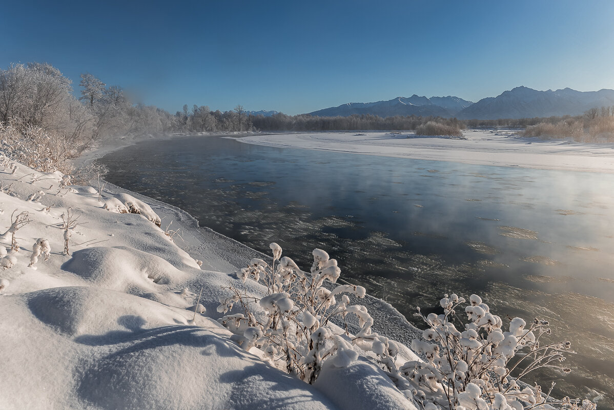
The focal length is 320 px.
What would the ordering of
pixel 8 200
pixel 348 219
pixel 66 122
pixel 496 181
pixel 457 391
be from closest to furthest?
pixel 457 391
pixel 8 200
pixel 348 219
pixel 496 181
pixel 66 122

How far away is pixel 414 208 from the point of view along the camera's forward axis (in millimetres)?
8336

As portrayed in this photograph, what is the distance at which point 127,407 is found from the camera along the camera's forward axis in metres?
1.41

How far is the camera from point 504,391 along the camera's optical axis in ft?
6.24

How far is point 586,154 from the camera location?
18.7 metres

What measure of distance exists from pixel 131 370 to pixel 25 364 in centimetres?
47

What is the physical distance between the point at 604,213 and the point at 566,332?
5968 millimetres

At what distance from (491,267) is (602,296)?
129cm

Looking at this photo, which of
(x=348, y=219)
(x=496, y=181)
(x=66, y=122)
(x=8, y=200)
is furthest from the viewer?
(x=66, y=122)

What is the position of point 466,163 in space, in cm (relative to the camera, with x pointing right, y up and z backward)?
(833, 215, -1656)

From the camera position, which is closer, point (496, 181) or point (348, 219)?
point (348, 219)

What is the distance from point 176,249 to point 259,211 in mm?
3712

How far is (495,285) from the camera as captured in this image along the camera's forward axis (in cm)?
445

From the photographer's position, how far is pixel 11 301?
71.5 inches

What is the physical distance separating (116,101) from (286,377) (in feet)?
177

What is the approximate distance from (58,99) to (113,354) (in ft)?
72.0

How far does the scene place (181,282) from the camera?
318 cm

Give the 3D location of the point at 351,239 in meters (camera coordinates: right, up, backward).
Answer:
(0.87, -0.67, -6.16)

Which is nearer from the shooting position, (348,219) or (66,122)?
(348,219)

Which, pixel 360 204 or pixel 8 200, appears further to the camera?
pixel 360 204

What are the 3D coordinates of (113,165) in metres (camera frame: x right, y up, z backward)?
(-10.30, 2.09, -16.91)

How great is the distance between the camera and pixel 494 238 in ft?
20.2

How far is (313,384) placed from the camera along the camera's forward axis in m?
1.80
